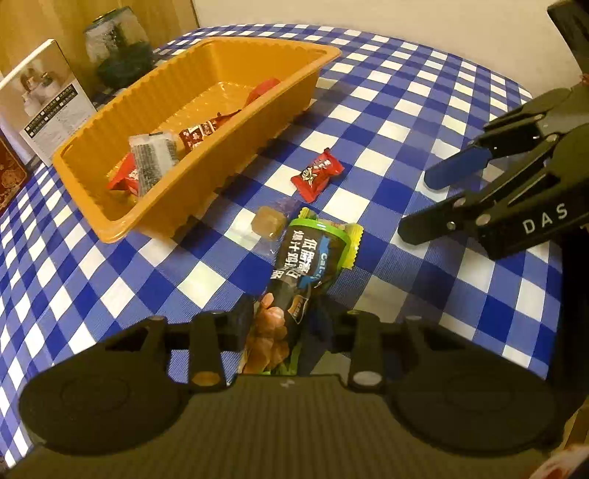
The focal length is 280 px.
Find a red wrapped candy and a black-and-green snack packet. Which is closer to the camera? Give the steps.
Red wrapped candy: pixel (317, 174), depth ≈ 20.5 cm
Black-and-green snack packet: pixel (309, 254), depth ≈ 15.9 cm
Comparison: 15.9 < 20.5
Answer: black-and-green snack packet
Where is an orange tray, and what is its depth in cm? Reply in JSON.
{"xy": [183, 206], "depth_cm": 19.8}
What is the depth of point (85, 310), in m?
0.182
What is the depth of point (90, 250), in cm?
21.6
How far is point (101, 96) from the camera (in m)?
0.423
